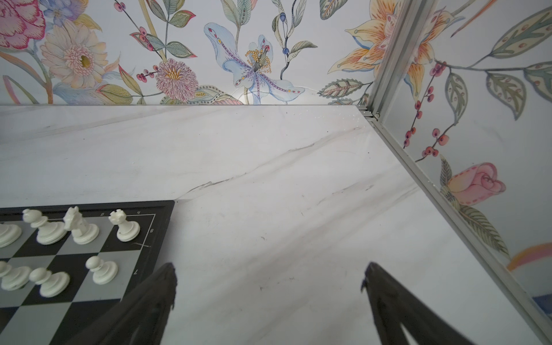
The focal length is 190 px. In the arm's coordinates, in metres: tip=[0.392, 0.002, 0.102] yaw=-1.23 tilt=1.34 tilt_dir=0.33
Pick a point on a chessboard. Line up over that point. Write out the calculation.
Chessboard: at (39, 320)
Spot straight below the gripper: (264, 325)
Offset right in the picture ≈ -0.158 m
Offset up in the picture ≈ 0.000 m
Picture right, in the arm's axes = (cos(yaw), sin(yaw)) = (cos(-1.23), sin(-1.23)) = (0.334, -0.942)
Picture up, in the arm's axes = (-sin(yaw), cos(yaw)) = (0.942, 0.334)
Move = offset right × picture right + offset up × picture up = -0.158 × (0.334, -0.942) + 0.000 × (0.942, 0.334) = (-0.053, 0.149) m
Target = tip + move = (0.392, 0.002) + (-0.053, 0.149) = (0.339, 0.151) m
Distance to move = √((-0.053)² + 0.149²) = 0.158 m
Lined up before the move (within 0.02 m)? 0.158 ≥ 0.02, so no
